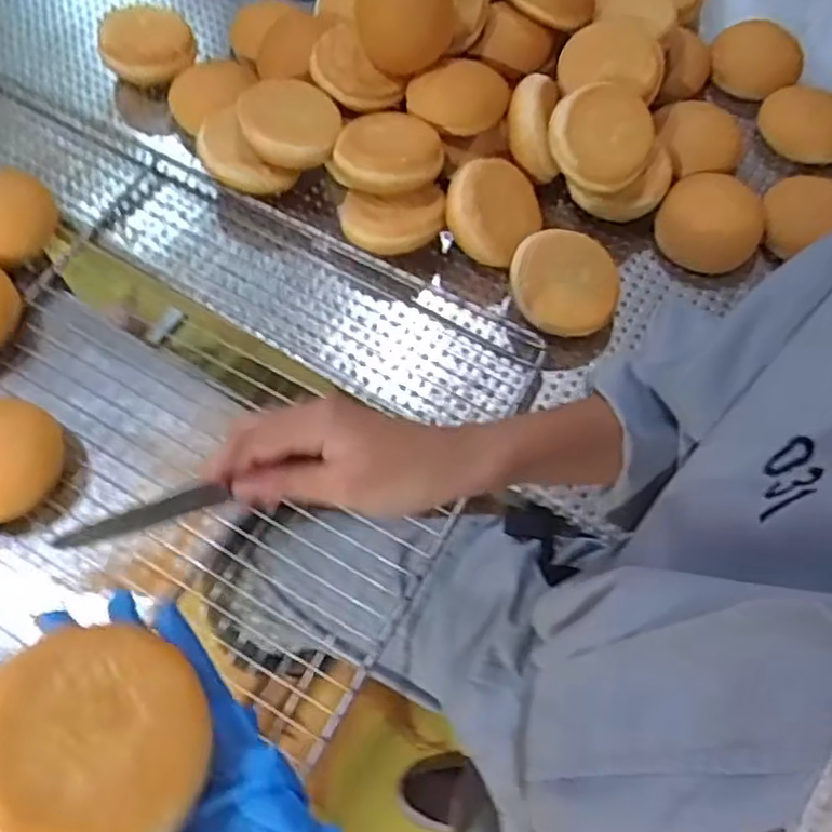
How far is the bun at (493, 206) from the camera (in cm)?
71.3
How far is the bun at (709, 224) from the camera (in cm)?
73.7
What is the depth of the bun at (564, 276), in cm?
69.8
